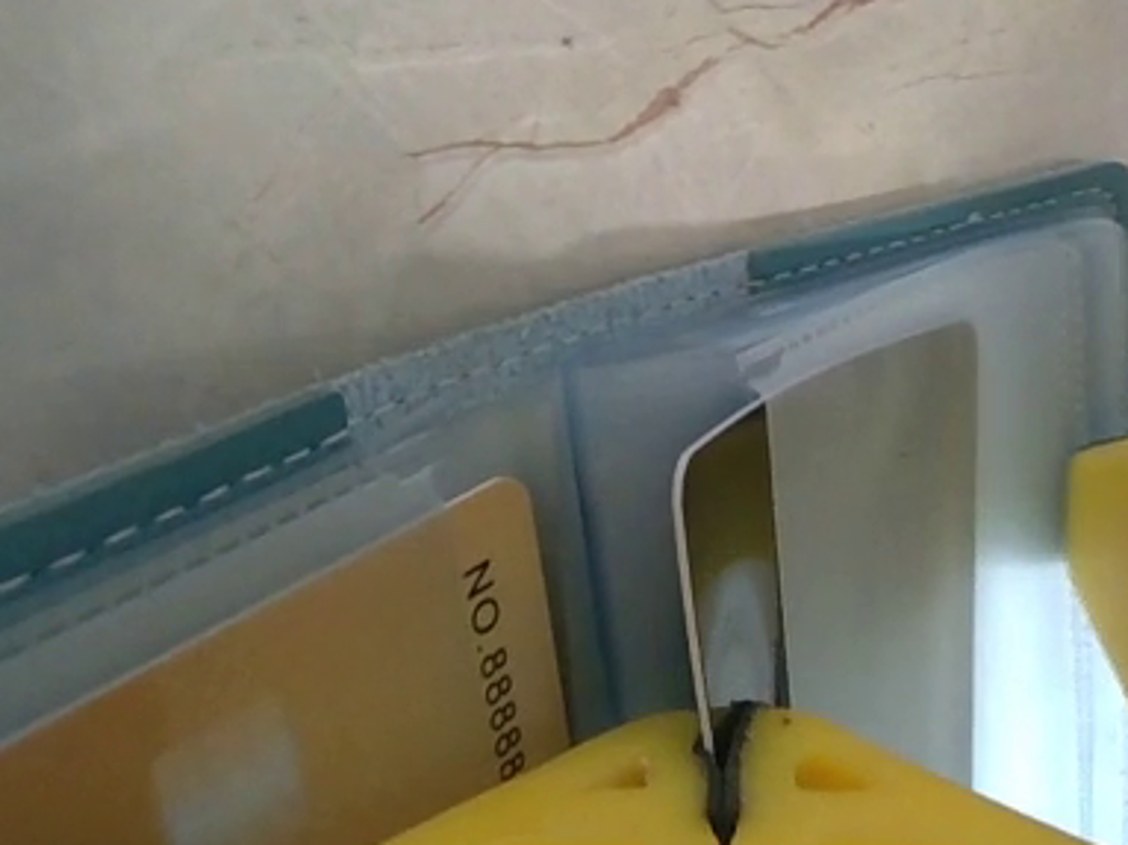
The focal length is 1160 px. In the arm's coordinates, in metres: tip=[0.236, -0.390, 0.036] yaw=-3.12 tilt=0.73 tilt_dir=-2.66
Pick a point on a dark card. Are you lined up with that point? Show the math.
Dark card: at (737, 590)
Where the gripper would land if lowered straight down: (639, 725)
Error right in the image ≈ 0.010 m
Error up in the image ≈ 0.010 m
Image right, in the arm's axes = (cos(yaw), sin(yaw)) = (cos(-3.12), sin(-3.12)) = (-1.000, -0.022)
Image up, in the arm's axes = (-sin(yaw), cos(yaw)) = (0.022, -1.000)
Move = error right × image right + error up × image up = 0.010 × (-1.000, -0.022) + 0.010 × (0.022, -1.000) = (-0.010, -0.010) m
New position = tip + move = (0.236, -0.390) + (-0.010, -0.010) = (0.226, -0.400) m
Distance to move = √((-0.010)² + (-0.010)²) = 0.014 m
Lined up (within 0.02 m)? 0.014 < 0.02, so yes
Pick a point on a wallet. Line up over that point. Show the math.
Wallet: at (943, 239)
Where the gripper would land if lowered straight down: (639, 725)
Error right in the image ≈ 0.041 m
Error up in the image ≈ 0.041 m
Image right, in the arm's axes = (cos(yaw), sin(yaw)) = (cos(-3.12), sin(-3.12)) = (-1.000, -0.022)
Image up, in the arm's axes = (-sin(yaw), cos(yaw)) = (0.022, -1.000)
Move = error right × image right + error up × image up = 0.041 × (-1.000, -0.022) + 0.041 × (0.022, -1.000) = (-0.040, -0.042) m
New position = tip + move = (0.236, -0.390) + (-0.040, -0.042) = (0.196, -0.432) m
Distance to move = √((-0.040)² + (-0.042)²) = 0.058 m
Already lined up (within 0.02 m)? 0.058 ≥ 0.02, so no
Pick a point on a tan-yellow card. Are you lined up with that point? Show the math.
Tan-yellow card: at (181, 787)
Where the gripper would land if lowered straight down: (639, 725)
Error right in the image ≈ -0.038 m
Error up in the image ≈ 0.008 m (as if seen from straight overhead; perspective puts the point's pixel below the landing spot)
Image right, in the arm's axes = (cos(yaw), sin(yaw)) = (cos(-3.12), sin(-3.12)) = (-1.000, -0.022)
Image up, in the arm's axes = (-sin(yaw), cos(yaw)) = (0.022, -1.000)
Move = error right × image right + error up × image up = -0.038 × (-1.000, -0.022) + 0.008 × (0.022, -1.000) = (0.038, -0.007) m
New position = tip + move = (0.236, -0.390) + (0.038, -0.007) = (0.274, -0.397) m
Distance to move = √(0.038² + (-0.007)²) = 0.039 m
Lined up (within 0.02 m)? 0.039 ≥ 0.02, so no
